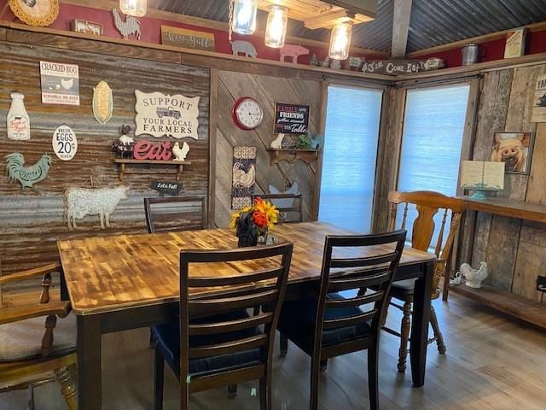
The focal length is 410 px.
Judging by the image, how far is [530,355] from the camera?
270 centimetres

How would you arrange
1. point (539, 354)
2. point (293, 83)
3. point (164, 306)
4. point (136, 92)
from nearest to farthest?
point (164, 306)
point (539, 354)
point (136, 92)
point (293, 83)

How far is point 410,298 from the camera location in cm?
232

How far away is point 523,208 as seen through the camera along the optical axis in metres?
3.03

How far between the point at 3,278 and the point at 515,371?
2.87 meters

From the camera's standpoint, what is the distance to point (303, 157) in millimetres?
4109

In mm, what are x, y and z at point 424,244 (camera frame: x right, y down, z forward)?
(1022, 268, 2734)

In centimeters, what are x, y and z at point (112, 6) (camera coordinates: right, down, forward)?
(-127, -156, 319)

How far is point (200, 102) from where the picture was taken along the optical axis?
3.57 meters

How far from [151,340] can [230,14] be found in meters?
1.99

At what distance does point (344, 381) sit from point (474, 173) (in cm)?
229

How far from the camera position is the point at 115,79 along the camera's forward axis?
3193 millimetres

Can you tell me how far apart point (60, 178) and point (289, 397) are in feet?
7.60

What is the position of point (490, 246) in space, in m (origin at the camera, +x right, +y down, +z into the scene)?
(1.99, 0.38, 3.71)

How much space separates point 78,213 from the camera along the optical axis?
321cm

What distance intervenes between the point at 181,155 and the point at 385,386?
237 centimetres

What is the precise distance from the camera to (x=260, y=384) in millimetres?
1745

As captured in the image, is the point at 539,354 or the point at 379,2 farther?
the point at 379,2

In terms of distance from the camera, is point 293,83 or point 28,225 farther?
point 293,83

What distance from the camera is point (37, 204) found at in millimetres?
3064

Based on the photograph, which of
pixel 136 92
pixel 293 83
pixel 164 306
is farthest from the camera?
pixel 293 83

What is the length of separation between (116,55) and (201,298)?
2419 mm
